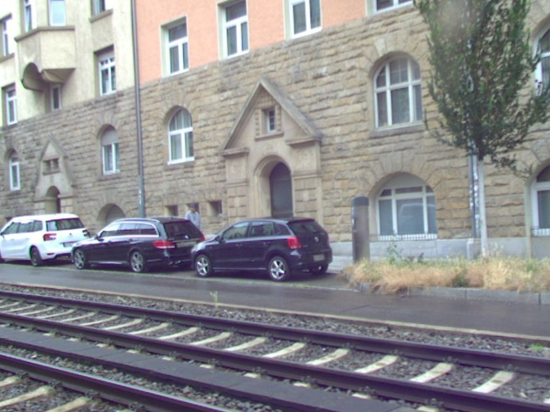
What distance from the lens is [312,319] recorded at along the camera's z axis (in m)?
8.98

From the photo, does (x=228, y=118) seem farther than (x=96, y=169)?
No

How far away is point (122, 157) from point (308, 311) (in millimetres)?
17844

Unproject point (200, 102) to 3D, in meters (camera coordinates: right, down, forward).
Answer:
(-2.60, -3.57, 23.49)

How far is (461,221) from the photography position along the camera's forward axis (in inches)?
660

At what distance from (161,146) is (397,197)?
1012cm

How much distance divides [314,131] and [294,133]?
83 cm

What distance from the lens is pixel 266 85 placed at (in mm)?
20885

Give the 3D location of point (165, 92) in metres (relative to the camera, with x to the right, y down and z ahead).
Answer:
(-4.07, -4.08, 24.78)

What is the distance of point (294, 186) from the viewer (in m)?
20.2

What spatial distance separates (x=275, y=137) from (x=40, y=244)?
8334mm

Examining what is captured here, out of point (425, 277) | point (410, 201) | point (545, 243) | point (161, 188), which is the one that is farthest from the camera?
point (161, 188)

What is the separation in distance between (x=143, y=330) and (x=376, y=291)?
491 cm

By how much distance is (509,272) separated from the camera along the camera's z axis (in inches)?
456

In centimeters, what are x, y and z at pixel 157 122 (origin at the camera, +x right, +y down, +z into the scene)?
(-441, -308, 2516)

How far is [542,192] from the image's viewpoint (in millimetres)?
15967

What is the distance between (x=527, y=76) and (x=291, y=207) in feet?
33.2

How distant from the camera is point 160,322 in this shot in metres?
10.0

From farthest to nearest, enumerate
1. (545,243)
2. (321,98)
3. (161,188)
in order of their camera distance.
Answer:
(161,188) > (321,98) > (545,243)

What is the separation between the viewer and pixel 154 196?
25.3 m

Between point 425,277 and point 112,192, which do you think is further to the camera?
point 112,192

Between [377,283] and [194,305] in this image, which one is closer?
[194,305]

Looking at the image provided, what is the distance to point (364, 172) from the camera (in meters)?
18.8
